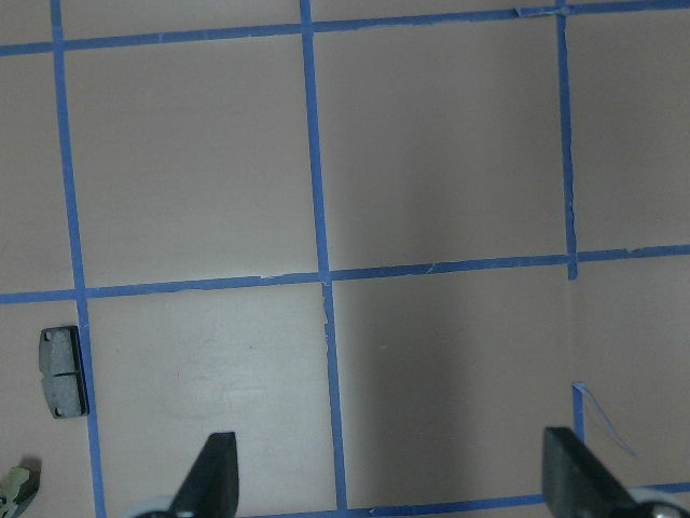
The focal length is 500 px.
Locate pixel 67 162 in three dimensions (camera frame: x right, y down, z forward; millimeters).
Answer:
(-269, -95, 480)

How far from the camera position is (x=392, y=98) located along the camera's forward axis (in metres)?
0.480

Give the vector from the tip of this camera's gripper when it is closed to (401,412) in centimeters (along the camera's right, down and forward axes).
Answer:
(4.0, 9.2, 33.2)

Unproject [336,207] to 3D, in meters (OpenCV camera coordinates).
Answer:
(-0.011, -0.052, 0.484)

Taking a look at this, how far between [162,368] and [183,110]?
25.0cm

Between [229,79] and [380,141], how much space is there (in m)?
0.156

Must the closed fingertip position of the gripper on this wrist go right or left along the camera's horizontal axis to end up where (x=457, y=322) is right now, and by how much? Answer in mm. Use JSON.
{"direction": "right", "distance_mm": 95}

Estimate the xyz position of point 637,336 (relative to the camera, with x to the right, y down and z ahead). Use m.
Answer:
(0.285, 0.074, 0.492)

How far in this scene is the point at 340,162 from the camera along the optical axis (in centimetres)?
48.2

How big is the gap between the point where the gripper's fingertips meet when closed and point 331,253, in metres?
0.333

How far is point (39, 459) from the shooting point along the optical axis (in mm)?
491

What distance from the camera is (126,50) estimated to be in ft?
1.559

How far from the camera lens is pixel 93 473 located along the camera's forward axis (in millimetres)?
492

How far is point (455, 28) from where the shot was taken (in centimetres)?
47.7

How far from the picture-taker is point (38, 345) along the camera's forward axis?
48.6cm

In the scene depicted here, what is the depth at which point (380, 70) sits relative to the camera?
47.8 cm

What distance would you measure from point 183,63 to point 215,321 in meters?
0.249

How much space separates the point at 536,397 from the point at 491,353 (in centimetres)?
6.3

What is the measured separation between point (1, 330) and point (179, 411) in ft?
0.623

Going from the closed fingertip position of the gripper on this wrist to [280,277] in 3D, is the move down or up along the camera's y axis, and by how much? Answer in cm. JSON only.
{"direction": "up", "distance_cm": 4.1}

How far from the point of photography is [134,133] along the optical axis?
479 mm

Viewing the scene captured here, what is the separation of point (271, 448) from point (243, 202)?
24.3cm
